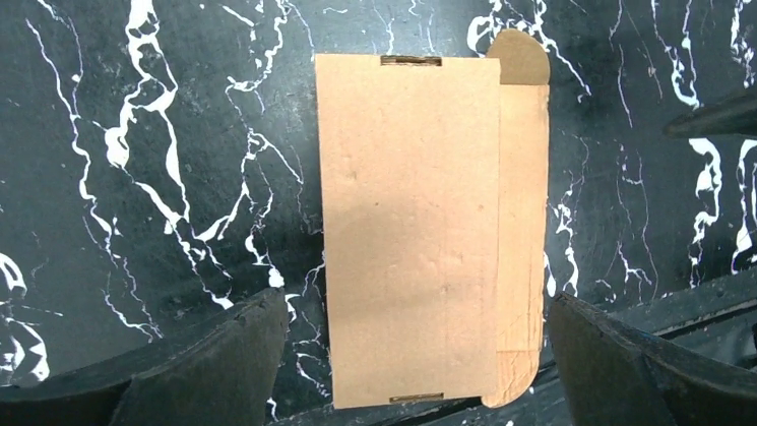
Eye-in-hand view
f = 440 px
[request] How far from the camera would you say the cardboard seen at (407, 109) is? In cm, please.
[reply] It's 21 centimetres away.
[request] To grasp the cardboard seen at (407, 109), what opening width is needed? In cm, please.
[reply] 9 centimetres or so.
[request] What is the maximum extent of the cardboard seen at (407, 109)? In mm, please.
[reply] Approximately 177 millimetres.
